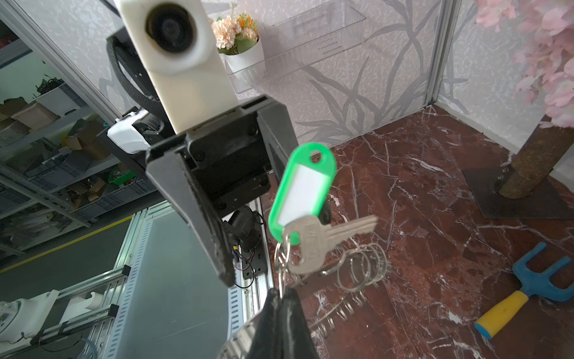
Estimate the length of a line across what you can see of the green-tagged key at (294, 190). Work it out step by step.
True size ≈ 2.3 cm
Endpoints: (279, 185), (323, 201)
Size in pixels = √((323 − 279)² + (201 − 185)²) = 47 px
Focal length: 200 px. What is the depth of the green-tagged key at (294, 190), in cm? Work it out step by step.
Distance = focal length × true size / size in pixels = 200 × 2.3 / 47 = 9.8 cm
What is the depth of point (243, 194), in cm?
16.8
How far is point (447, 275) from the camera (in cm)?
42.4
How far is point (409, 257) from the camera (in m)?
0.465
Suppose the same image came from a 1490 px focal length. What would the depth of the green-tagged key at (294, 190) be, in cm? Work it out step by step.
Distance = focal length × true size / size in pixels = 1490 × 2.3 / 47 = 72.9 cm
